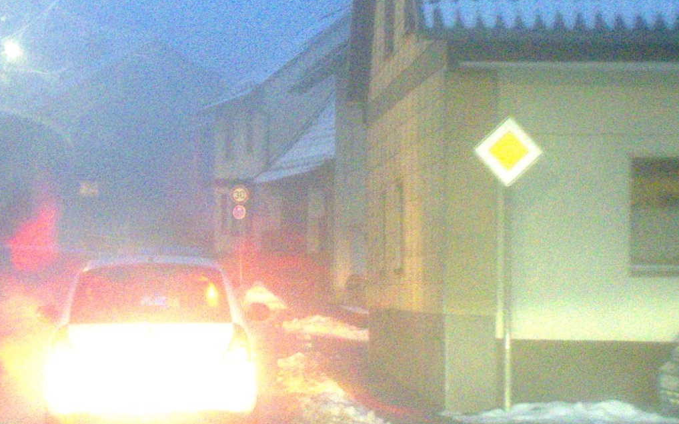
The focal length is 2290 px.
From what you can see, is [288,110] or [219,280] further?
[288,110]

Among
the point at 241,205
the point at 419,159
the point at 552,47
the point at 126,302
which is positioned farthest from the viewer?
the point at 241,205

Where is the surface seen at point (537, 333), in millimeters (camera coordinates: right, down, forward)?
(1648, 999, 19069)

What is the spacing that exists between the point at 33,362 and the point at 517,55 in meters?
4.97

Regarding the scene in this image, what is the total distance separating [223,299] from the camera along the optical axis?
16.0 m

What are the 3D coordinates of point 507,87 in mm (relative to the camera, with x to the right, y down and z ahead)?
(1371, -1009, 18750)

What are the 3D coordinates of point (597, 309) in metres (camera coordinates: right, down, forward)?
(2.13, 0.80, 19.00)

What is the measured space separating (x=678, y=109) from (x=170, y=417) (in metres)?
5.67

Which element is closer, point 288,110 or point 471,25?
point 471,25

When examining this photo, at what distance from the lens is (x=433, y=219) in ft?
70.5

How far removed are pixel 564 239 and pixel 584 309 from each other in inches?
27.5

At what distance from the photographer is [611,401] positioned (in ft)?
61.4

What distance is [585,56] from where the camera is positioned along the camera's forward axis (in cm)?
1872

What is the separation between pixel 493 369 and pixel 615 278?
127cm

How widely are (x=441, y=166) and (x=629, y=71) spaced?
2498 millimetres

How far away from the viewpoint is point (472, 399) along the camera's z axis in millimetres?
18939

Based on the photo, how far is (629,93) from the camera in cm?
1909

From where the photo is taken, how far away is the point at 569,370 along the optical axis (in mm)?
19025

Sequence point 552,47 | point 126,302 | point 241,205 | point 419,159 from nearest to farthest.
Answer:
point 126,302 → point 552,47 → point 419,159 → point 241,205

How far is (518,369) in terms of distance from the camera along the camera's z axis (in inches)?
741

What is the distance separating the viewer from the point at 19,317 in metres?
15.8

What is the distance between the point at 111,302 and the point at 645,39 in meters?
5.32
